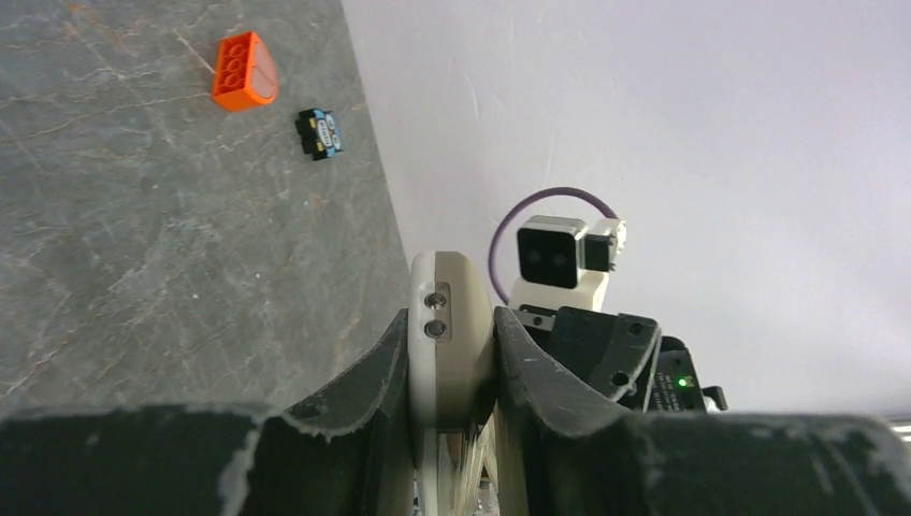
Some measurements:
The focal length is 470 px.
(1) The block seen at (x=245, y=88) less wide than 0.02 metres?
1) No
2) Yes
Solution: 1) No
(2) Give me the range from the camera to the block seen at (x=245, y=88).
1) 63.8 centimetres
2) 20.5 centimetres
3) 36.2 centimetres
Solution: 3) 36.2 centimetres
